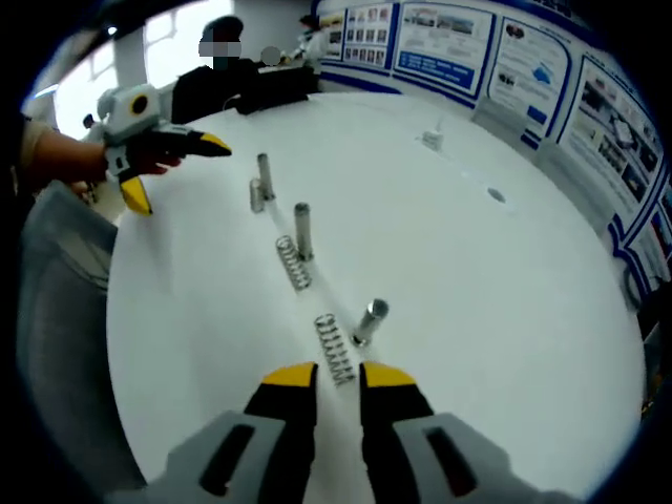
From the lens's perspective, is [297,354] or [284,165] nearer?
[297,354]

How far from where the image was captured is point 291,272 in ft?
0.614

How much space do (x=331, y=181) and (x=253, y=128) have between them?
0.282 metres

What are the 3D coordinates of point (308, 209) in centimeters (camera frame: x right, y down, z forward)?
(-2.2, -3.6, 15.4)

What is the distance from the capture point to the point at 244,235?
211mm

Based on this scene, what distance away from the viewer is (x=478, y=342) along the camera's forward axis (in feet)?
0.523

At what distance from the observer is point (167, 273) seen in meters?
0.174

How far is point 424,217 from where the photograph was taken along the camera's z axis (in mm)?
249

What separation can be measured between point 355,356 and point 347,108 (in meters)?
0.615

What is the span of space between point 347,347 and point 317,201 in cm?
16.6

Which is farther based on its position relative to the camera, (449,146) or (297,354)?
(449,146)

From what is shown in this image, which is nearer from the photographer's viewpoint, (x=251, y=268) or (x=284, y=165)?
(x=251, y=268)

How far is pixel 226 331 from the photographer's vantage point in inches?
5.96

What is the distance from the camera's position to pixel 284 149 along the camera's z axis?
329 millimetres

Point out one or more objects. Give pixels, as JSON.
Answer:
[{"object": "spring", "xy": [336, 348]}]

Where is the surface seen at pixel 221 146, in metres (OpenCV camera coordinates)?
(-0.140, -0.134, 0.210)

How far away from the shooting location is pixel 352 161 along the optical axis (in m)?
0.316

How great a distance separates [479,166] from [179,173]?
59.1 centimetres
